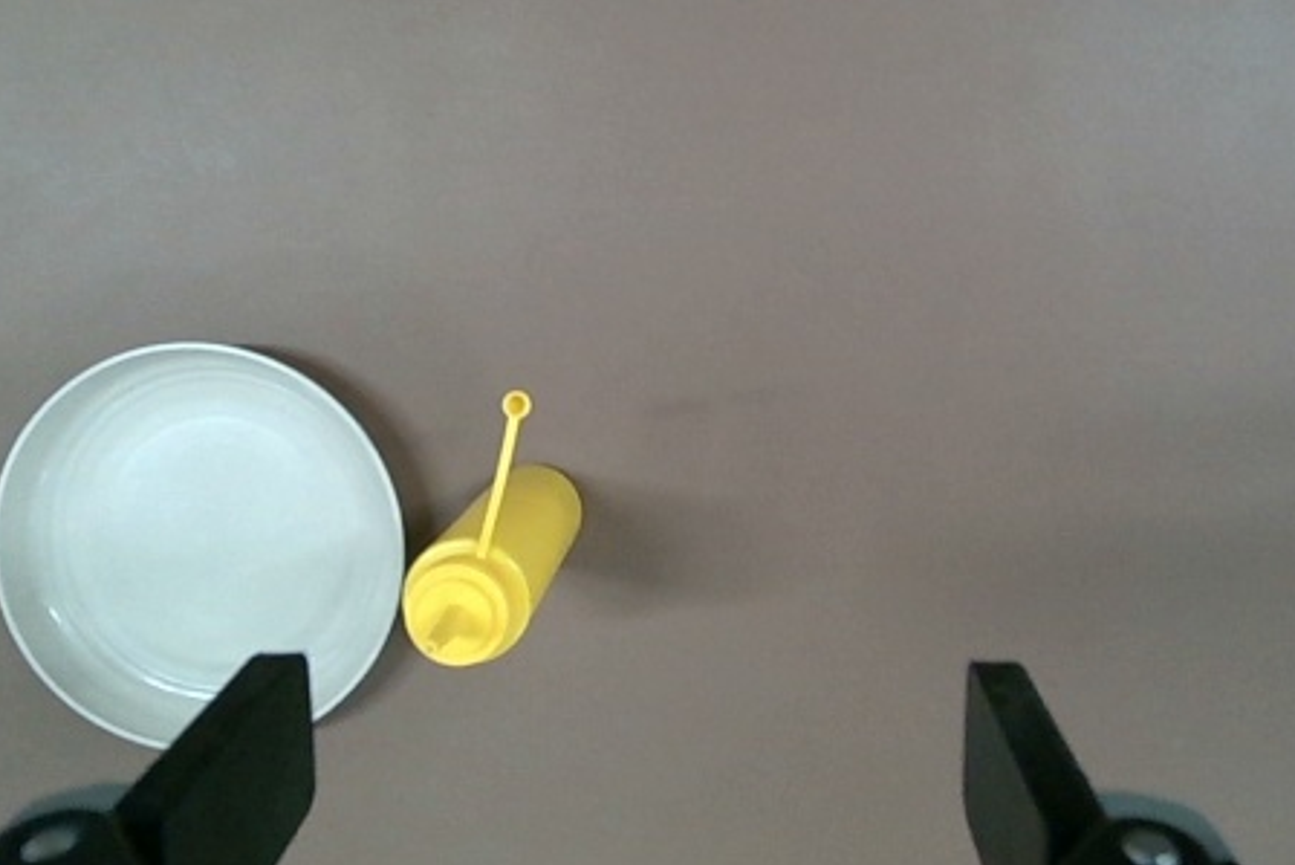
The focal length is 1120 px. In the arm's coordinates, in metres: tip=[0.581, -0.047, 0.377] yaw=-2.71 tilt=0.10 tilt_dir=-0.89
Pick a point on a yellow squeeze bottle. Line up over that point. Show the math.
Yellow squeeze bottle: pixel (487, 571)
Spot straight below the gripper: (711, 387)
Error right in the image ≈ -0.077 m
Error up in the image ≈ -0.048 m
Image right, in the arm's axes = (cos(yaw), sin(yaw)) = (cos(-2.71), sin(-2.71)) = (-0.908, -0.418)
Image up, in the arm's axes = (-sin(yaw), cos(yaw)) = (0.418, -0.908)
Move = error right × image right + error up × image up = -0.077 × (-0.908, -0.418) + (-0.048) × (0.418, -0.908) = (0.050, 0.076) m
Goal = tip + move = (0.581, -0.047) + (0.050, 0.076) = (0.631, 0.029) m
Distance to move = √(0.050² + 0.076²) = 0.091 m
Lined up before the move (within 0.02 m)? 0.091 ≥ 0.02, so no
